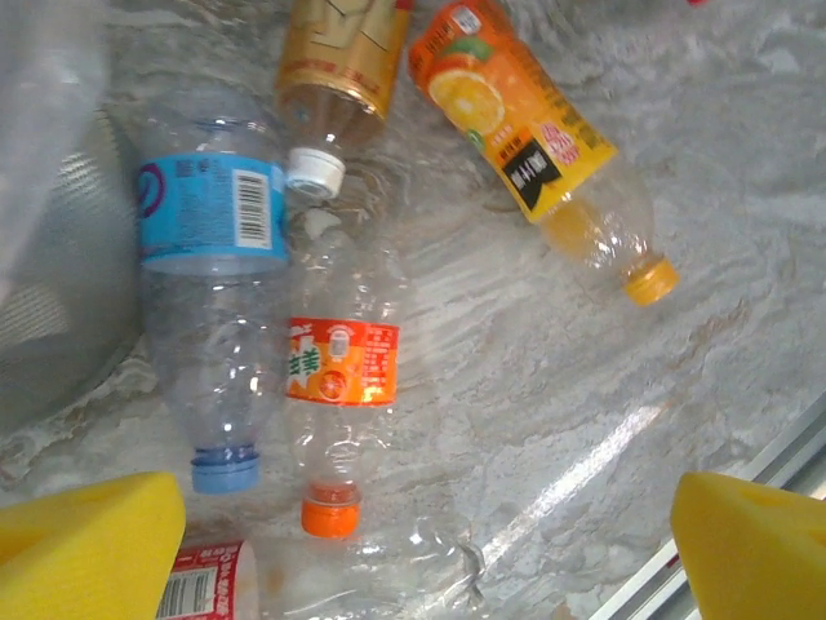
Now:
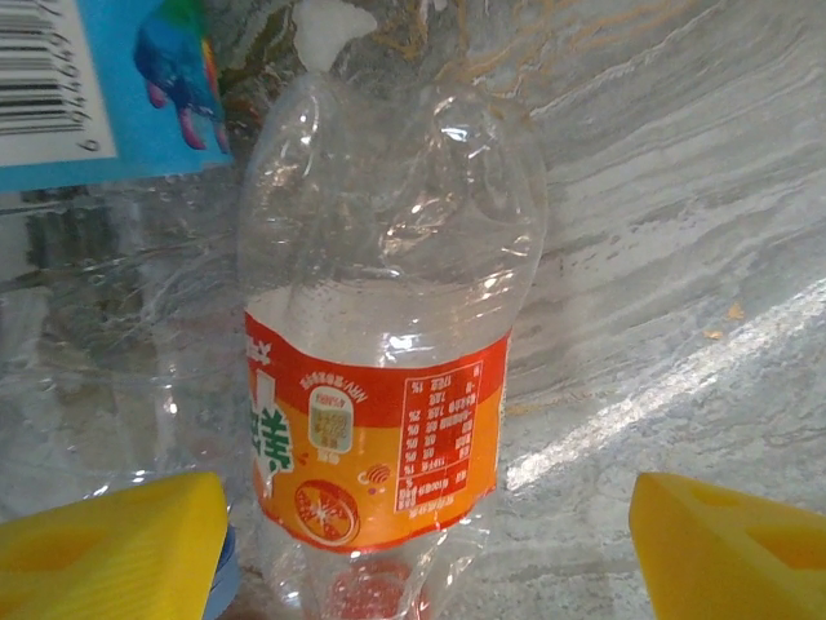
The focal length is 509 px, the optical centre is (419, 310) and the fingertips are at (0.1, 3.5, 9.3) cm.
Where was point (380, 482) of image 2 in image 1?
[355, 371]
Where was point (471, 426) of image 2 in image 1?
[387, 357]
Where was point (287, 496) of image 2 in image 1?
[315, 383]
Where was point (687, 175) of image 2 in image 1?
[463, 285]
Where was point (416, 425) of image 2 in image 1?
[369, 347]
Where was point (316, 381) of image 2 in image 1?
[335, 328]
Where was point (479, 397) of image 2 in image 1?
[390, 346]
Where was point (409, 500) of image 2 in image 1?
[365, 383]
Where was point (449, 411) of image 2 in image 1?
[381, 346]
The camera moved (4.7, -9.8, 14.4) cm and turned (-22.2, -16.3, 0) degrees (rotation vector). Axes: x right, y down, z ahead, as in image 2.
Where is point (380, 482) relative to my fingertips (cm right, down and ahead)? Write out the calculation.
In image 1: (355, 371)
Lens distortion: small
Corrected for the turn = (355, 371) rotated by (22.2, 16.3, 0) degrees = (503, 168)
Parallax in y = 168 - 482 = -314 px
Pixels from centre = 168 - 310 = -142 px
Depth = (focal length · move down - pixels from centre · move ahead) / parallax = (509 · (-9.8) - (-142) · 14.4) / (-314) = (-4988.2 - (-2044.8)) / (-314) = -2943.4 / (-314) = 9.4 cm
Right of the camera = (x - centre x) · depth / focal length = (380 - 419) · 9.4 / 509 = -0.7 cm
Down from the camera = (y - centre y) · depth / focal length = (482 - 310) · 9.4 / 509 = 3.2 cm
Offset = (right, down, depth) - fingertips = (-0.7, 3.2, 9.4) - (0.1, 3.5, 9.3) = (-0.8, -0.3, 0.1) cm
Between the fingers? yes
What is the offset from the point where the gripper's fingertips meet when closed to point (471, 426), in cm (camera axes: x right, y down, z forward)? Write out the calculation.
In image 1: (387, 357)
Lens distortion: small
Corrected for the turn = (387, 357) rotated by (22.2, 16.3, 0) degrees = (537, 152)
Parallax in y = 152 - 426 = -274 px
Pixels from centre = 152 - 310 = -158 px
Depth = (focal length · move down - pixels from centre · move ahead) / parallax = (509 · (-9.8) - (-158) · 14.4) / (-274) = (-4988.2 - (-2275.2)) / (-274) = -2713 / (-274) = 9.9 cm
Right of the camera = (x - centre x) · depth / focal length = (471 - 419) · 9.9 / 509 = 1.0 cm
Down from the camera = (y - centre y) · depth / focal length = (426 - 310) · 9.9 / 509 = 2.3 cm
Offset = (right, down, depth) - fingertips = (1.0, 2.3, 9.9) - (0.1, 3.5, 9.3) = (0.9, -1.2, 0.6) cm
Between the fingers? maybe
